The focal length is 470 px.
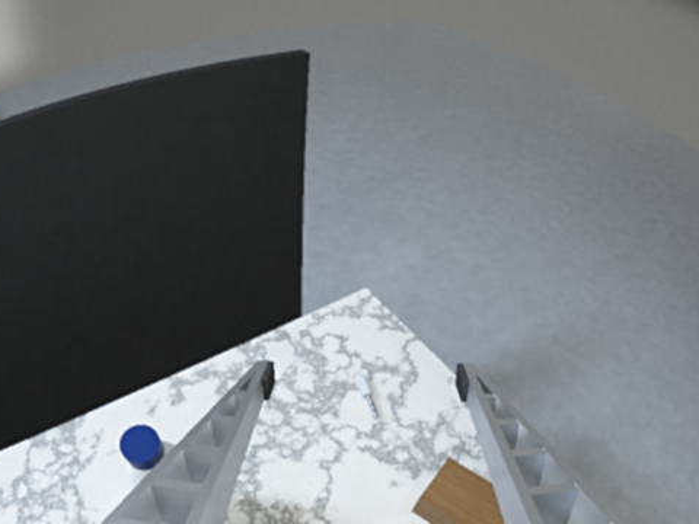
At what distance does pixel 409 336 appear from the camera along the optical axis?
561 millimetres

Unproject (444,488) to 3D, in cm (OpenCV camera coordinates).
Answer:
(8.3, 20.2, 37.6)

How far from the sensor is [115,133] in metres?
0.467

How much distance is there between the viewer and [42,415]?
614 millimetres

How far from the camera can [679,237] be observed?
2.162 meters

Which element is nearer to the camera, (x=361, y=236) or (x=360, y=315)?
(x=360, y=315)

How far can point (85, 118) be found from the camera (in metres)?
0.434

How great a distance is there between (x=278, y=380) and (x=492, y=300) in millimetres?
1339

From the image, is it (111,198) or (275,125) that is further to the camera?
(275,125)

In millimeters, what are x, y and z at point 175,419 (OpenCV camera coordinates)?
(-184, 165, 448)

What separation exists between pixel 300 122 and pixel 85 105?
0.956ft

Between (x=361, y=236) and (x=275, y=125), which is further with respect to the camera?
(x=361, y=236)

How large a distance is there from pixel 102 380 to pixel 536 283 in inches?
63.48

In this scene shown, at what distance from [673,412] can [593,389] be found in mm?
343

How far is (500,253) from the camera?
1904 mm

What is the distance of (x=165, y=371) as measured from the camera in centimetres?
73.9

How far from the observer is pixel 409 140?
2.642m
